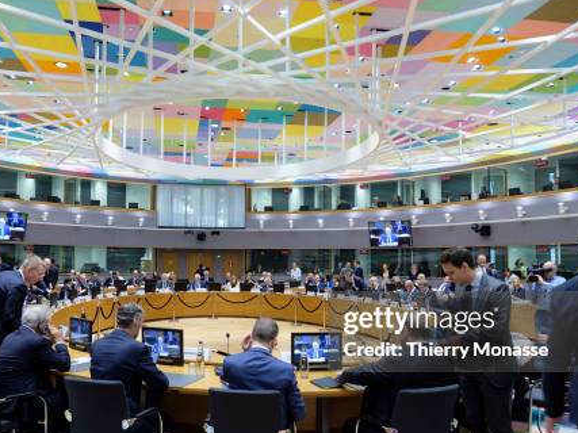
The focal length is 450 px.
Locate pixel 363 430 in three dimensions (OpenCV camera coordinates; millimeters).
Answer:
(554, 1612, 3352)

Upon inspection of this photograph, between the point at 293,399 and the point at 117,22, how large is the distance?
7390mm

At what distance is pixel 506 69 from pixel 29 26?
8143 mm

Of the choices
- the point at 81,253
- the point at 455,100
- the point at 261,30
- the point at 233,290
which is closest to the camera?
the point at 261,30

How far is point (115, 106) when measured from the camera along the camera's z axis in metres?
7.99

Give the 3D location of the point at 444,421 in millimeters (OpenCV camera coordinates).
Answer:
(1068, 1419, 3133)

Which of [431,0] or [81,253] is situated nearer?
[431,0]

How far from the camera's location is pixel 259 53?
30.0 ft

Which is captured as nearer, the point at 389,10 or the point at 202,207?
the point at 389,10

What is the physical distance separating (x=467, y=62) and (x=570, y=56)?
1.88 m

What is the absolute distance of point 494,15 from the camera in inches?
221

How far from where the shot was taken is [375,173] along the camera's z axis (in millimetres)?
19700

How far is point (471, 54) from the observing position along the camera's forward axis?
916 centimetres

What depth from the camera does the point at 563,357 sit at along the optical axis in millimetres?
2307

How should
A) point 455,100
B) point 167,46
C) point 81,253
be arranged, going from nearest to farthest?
point 167,46, point 455,100, point 81,253

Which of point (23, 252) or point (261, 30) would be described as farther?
point (23, 252)

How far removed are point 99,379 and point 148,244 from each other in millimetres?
16975

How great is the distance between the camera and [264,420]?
280 centimetres

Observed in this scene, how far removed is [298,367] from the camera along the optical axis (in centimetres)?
424

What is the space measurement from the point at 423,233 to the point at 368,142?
307 inches

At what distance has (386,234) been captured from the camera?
1826 centimetres

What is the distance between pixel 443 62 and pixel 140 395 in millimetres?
8807

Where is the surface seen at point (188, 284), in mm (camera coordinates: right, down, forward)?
(-3502, 2387, 15335)
